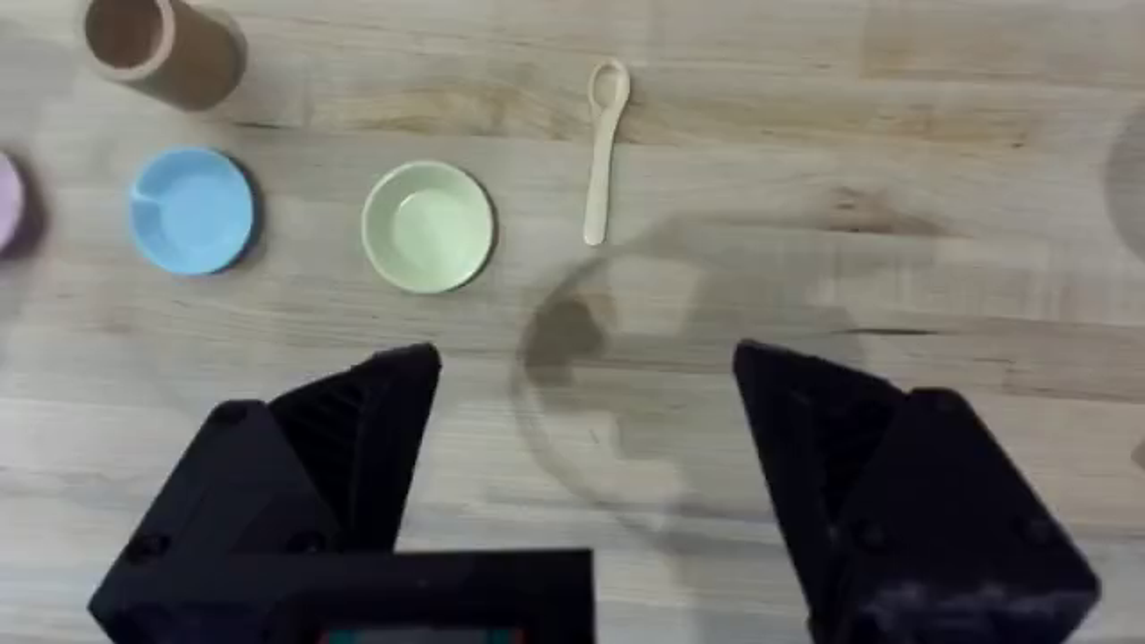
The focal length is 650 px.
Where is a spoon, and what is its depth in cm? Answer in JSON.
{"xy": [605, 104], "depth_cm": 39.1}
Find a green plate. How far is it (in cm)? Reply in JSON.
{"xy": [426, 215], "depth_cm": 39.8}
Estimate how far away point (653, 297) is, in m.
0.40
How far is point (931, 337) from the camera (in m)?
0.39
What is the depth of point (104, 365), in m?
0.42
